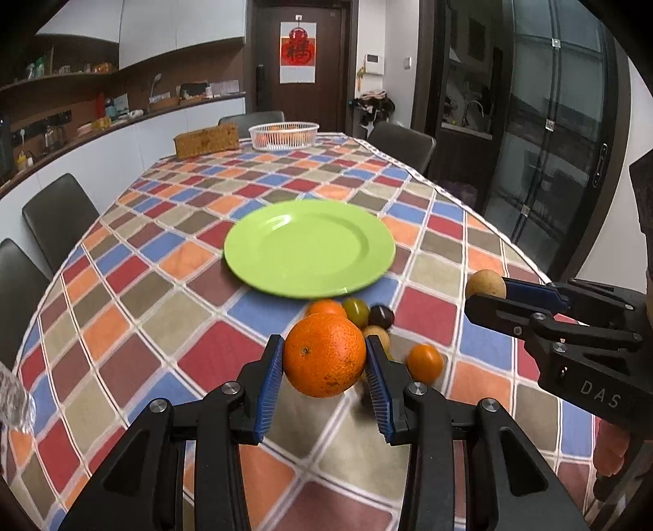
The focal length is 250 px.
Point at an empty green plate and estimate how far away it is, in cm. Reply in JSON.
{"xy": [310, 249], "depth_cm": 32.4}
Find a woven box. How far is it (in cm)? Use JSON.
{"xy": [206, 141], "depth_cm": 76.1}
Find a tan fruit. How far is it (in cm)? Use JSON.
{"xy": [486, 284], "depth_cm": 12.9}
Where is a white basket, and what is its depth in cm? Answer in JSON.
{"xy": [284, 135], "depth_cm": 75.0}
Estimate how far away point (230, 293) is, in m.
0.265
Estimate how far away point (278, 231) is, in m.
0.353
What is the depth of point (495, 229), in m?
0.397
